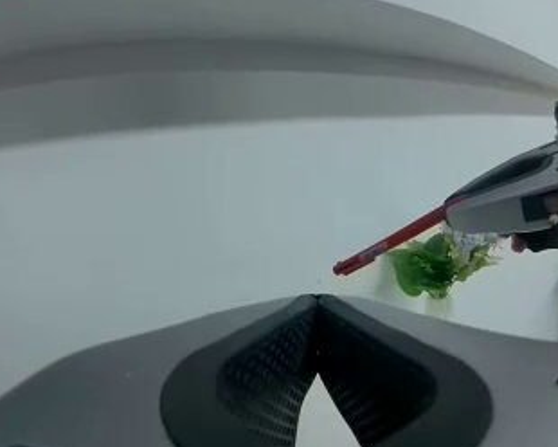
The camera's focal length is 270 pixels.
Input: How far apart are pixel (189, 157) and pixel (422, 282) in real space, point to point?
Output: Around 41.9cm.
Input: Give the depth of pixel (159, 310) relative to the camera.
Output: Approximately 40.2cm.
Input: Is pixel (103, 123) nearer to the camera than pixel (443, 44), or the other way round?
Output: Pixel (103, 123) is closest.
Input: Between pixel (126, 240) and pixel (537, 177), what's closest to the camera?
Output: Pixel (537, 177) is in front.
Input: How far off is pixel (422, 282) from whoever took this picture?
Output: 41.3cm.
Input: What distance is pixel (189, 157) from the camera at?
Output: The camera is 40.3cm from pixel (189, 157).
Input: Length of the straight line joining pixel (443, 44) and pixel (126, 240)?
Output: About 72.7cm apart.
